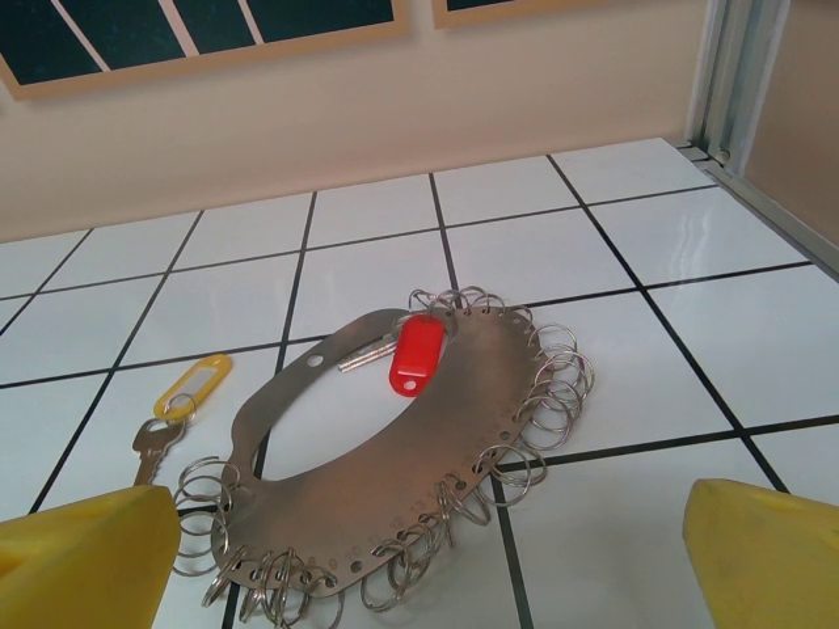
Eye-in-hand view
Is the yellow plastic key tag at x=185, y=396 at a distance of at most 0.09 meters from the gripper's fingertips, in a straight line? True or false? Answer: false
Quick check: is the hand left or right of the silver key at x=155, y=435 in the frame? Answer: right
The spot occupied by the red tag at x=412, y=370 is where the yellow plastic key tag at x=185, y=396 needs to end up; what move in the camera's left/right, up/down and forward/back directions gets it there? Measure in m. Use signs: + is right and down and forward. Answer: [0.116, -0.015, -0.012]
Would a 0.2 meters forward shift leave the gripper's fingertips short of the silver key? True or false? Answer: false
